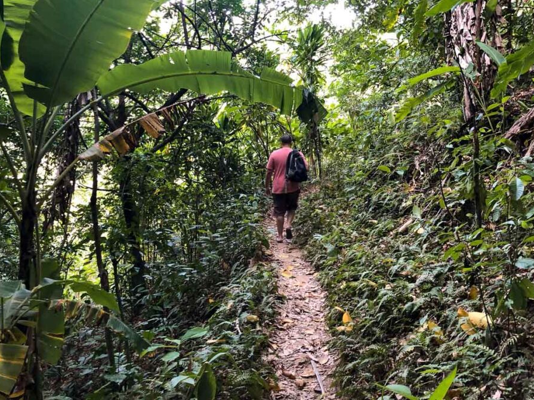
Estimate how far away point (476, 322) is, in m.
2.559
